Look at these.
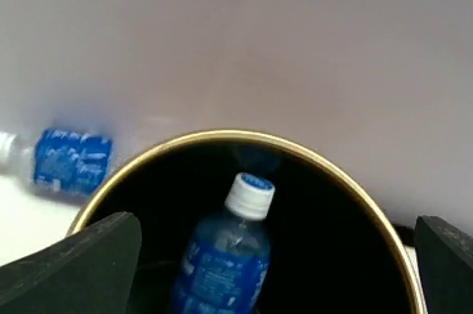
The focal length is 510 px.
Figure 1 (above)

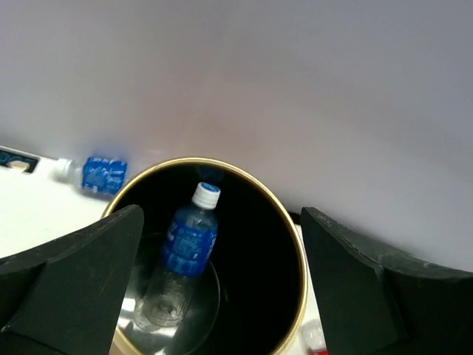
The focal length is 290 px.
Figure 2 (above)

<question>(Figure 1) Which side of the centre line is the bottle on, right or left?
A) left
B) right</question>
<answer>A</answer>
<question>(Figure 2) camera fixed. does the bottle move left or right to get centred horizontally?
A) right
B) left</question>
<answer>A</answer>
